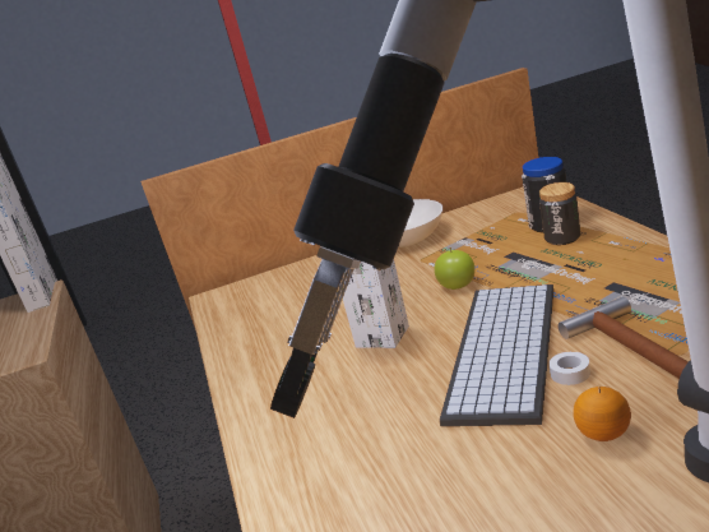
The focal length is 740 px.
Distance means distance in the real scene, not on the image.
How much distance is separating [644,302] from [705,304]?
1.533 ft

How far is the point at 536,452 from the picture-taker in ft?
2.858

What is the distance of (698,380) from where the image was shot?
0.732 meters

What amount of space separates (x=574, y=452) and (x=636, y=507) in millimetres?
109

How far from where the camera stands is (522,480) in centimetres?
83.3

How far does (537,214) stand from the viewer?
4.673 ft

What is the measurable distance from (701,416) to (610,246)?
605 millimetres

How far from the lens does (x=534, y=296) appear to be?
1188mm

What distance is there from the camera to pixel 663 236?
4.289 ft

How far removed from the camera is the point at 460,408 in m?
0.960

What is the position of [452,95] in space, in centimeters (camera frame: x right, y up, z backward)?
(21.0, 36.6, -160.2)

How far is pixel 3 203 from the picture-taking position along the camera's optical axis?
1.731 meters

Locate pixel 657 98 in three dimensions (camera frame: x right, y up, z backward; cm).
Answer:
(23.6, 13.0, -57.9)

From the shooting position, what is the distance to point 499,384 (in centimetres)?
98.4

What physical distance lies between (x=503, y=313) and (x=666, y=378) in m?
0.282

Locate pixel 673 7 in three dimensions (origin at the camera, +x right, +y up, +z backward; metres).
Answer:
(0.232, 0.188, -0.541)
